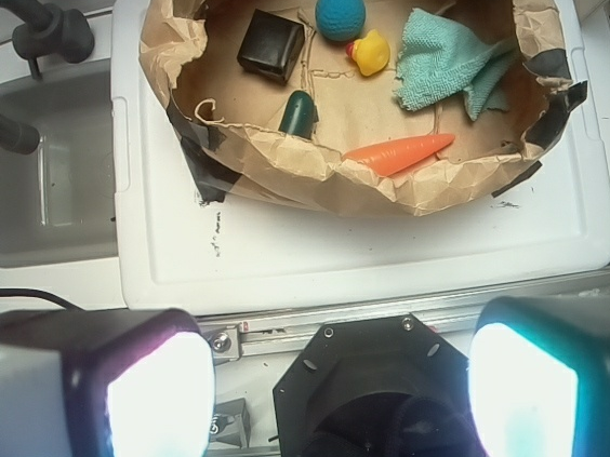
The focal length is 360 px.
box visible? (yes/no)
Yes.

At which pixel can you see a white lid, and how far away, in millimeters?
(x=357, y=238), 295 millimetres

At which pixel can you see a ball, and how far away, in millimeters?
(x=341, y=13), 272 millimetres

